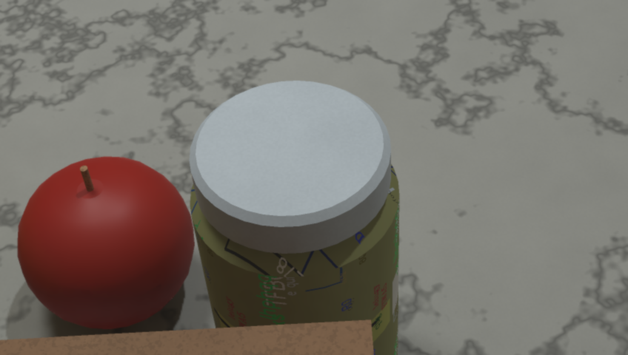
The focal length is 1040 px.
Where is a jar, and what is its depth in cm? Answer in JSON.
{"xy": [298, 210], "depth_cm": 26.7}
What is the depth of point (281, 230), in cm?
26.8
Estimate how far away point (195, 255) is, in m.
0.403
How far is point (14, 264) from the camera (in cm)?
40.5
